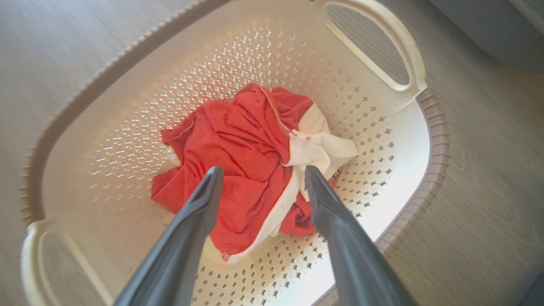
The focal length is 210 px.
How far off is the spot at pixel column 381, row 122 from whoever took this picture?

It's roughly 193 millimetres from the lens.

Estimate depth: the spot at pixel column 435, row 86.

It's roughly 324 millimetres from the lens.

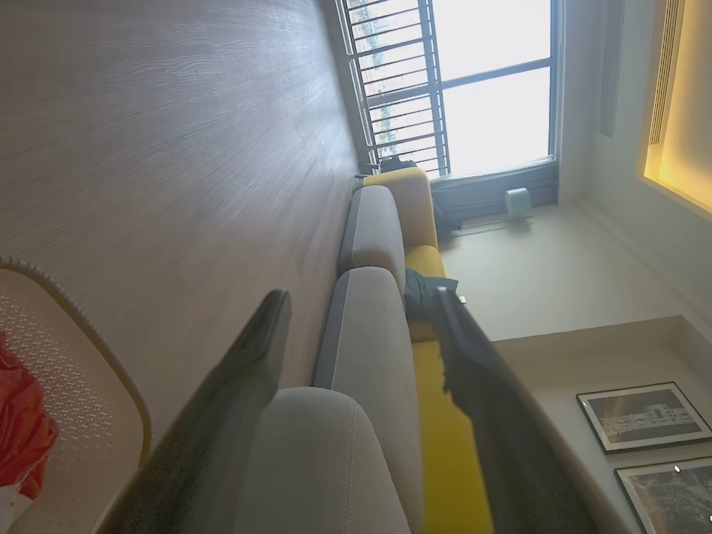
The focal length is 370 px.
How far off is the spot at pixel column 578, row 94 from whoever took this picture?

It's roughly 3231 millimetres from the lens.

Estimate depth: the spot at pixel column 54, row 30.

It's roughly 572 millimetres from the lens.

